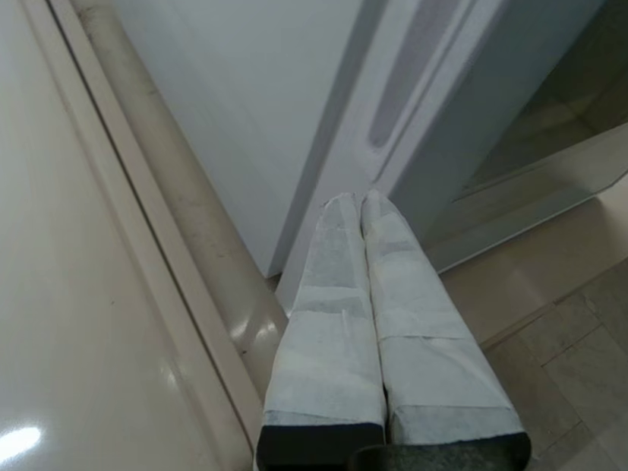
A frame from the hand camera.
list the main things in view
gripper fingers, white panel with recessed slot, beige surface, tiled floor

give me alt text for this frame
Gripper with white-wrapped fingers pointing at the edge of a white panel, next to a glossy beige surface.

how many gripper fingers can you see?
two

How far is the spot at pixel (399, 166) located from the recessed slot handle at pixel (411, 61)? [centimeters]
4.0

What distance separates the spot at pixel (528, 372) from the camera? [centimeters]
144.7

